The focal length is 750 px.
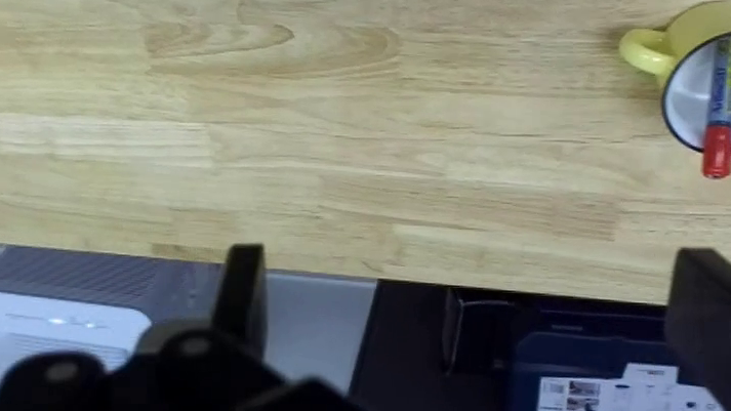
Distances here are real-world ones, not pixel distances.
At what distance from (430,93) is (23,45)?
1.319 feet

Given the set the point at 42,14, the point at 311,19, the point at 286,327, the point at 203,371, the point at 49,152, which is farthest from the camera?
the point at 286,327

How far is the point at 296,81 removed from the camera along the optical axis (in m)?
0.690

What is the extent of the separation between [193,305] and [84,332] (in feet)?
0.659

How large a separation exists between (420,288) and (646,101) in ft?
3.028

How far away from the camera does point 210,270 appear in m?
1.431

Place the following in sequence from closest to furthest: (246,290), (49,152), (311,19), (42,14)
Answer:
(246,290), (311,19), (42,14), (49,152)

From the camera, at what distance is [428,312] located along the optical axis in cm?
144.7

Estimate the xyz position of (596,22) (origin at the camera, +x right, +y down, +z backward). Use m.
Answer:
(0.186, -0.149, -0.614)

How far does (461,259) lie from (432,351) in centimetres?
62.7

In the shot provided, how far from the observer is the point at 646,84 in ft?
2.083

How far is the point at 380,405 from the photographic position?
1324 millimetres

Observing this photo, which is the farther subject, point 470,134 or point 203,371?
point 470,134

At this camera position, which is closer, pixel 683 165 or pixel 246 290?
pixel 246 290

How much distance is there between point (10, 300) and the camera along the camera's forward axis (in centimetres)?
123.4

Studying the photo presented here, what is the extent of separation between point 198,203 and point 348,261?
0.170 meters

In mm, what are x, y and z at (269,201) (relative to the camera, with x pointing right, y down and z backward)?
(-100, -4, -770)

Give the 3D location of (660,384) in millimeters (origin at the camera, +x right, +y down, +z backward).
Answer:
(415, 253, -1090)

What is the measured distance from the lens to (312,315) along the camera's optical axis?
1.554 metres

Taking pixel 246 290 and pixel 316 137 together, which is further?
pixel 316 137

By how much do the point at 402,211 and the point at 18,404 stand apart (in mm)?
654

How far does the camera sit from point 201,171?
76.7 centimetres

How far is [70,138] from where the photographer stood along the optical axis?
30.48 inches
